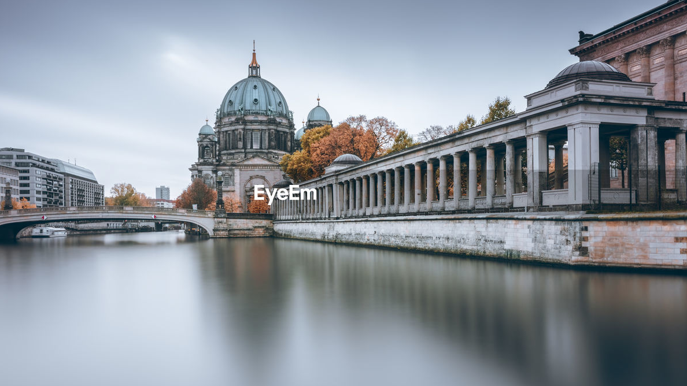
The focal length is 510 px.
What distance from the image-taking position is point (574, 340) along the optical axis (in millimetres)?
9127

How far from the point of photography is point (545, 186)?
23577 mm

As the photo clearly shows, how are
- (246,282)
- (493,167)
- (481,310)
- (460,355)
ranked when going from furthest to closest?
1. (493,167)
2. (246,282)
3. (481,310)
4. (460,355)

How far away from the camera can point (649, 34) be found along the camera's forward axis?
112 ft

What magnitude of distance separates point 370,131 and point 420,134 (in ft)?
22.4

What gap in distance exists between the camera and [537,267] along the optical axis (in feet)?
66.5

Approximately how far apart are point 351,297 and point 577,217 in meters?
9.80

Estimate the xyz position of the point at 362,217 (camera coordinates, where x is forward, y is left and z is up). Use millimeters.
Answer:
(44016, -1627, -2122)

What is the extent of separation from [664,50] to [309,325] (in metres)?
33.0

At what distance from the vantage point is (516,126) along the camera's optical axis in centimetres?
2507

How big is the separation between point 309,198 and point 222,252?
24249 mm

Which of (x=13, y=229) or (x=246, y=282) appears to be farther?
(x=13, y=229)

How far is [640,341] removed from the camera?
885 cm

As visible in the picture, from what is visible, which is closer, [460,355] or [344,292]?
[460,355]

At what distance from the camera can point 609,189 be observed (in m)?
21.8

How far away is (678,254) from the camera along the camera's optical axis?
56.4 ft

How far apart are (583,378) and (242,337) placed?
243 inches

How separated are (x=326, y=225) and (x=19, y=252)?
27519 mm

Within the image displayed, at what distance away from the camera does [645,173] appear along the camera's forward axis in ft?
71.0

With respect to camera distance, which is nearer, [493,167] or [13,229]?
[493,167]

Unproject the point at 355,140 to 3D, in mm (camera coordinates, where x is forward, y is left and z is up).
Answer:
(61135, -1427, 6286)

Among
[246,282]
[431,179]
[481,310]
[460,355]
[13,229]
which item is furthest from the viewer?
[13,229]

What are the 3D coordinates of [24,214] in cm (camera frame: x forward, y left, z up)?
(6664, 4135, -273)
